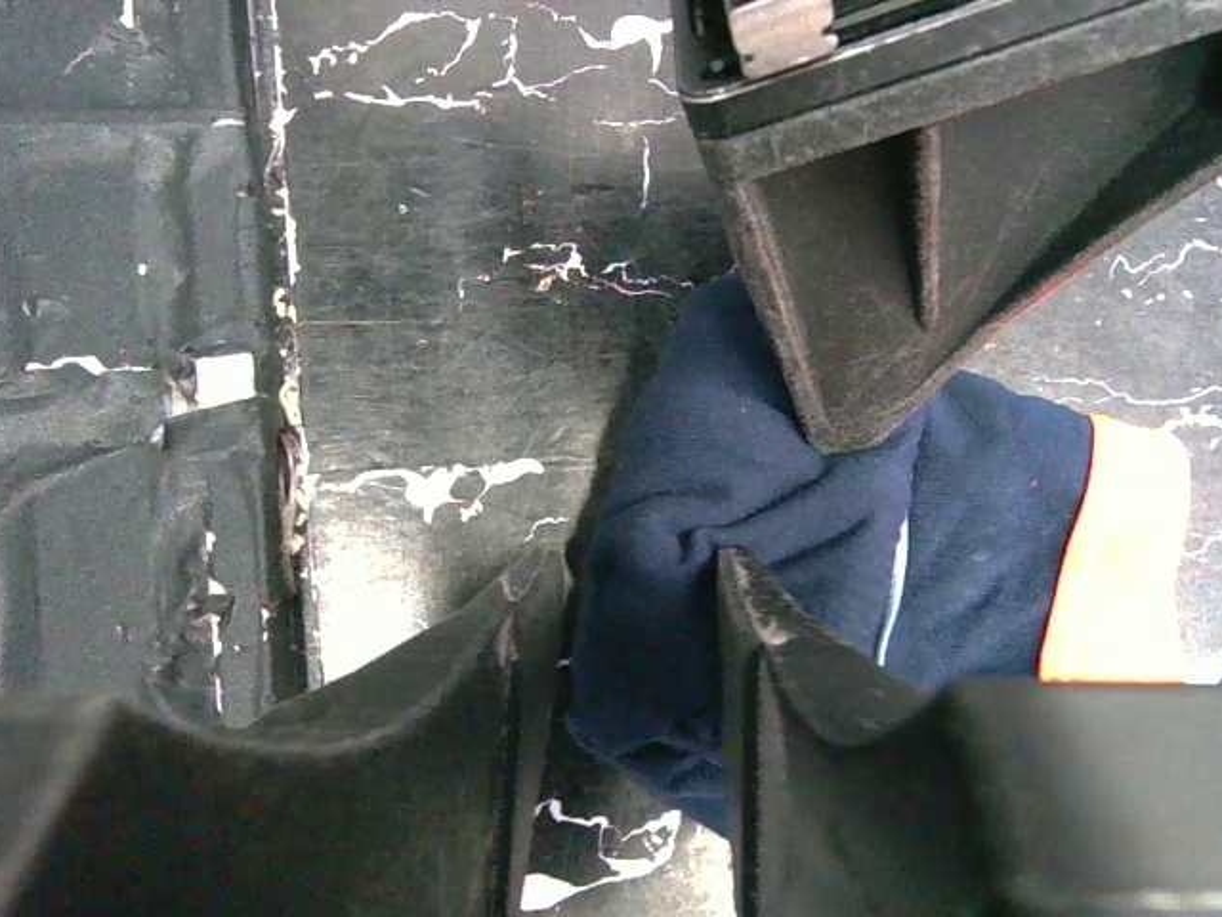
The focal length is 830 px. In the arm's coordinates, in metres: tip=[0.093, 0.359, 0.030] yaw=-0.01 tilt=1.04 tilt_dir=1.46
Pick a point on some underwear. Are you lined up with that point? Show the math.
Underwear: pixel (957, 518)
Where the gripper would land if lowered vertically: (633, 564)
Offset right in the picture ~ 0.063 m
Offset up in the picture ~ 0.009 m
Picture right, in the arm's axes = (cos(yaw), sin(yaw)) = (cos(-0.01), sin(-0.01)) = (1.000, -0.010)
Picture up, in the arm's axes = (-sin(yaw), cos(yaw)) = (0.010, 1.000)
Move = offset right * picture right + offset up * picture up = 0.063 * (1.000, -0.010) + 0.009 * (0.010, 1.000) = (0.063, 0.008) m
New position = tip + move = (0.093, 0.359) + (0.063, 0.008) = (0.156, 0.367) m
Distance to move = sqrt(0.063**2 + 0.008**2) = 0.064 m
Lined up (within 0.02 m)? 0.064 >= 0.02, so no
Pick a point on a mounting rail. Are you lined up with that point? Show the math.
Mounting rail: pixel (77, 344)
Where the gripper would land if lowered vertically: (633, 564)
Offset right in the picture ~ -0.103 m
Offset up in the picture ~ 0.041 m
Picture right, in the arm's axes = (cos(yaw), sin(yaw)) = (cos(-0.01), sin(-0.01)) = (1.000, -0.010)
Picture up, in the arm's axes = (-sin(yaw), cos(yaw)) = (0.010, 1.000)
Move = offset right * picture right + offset up * picture up = -0.103 * (1.000, -0.010) + 0.041 * (0.010, 1.000) = (-0.103, 0.042) m
New position = tip + move = (0.093, 0.359) + (-0.103, 0.042) = (-0.010, 0.401) m
Distance to move = sqrt((-0.103)**2 + 0.042**2) = 0.111 m
Lined up (within 0.02 m)? 0.111 >= 0.02, so no
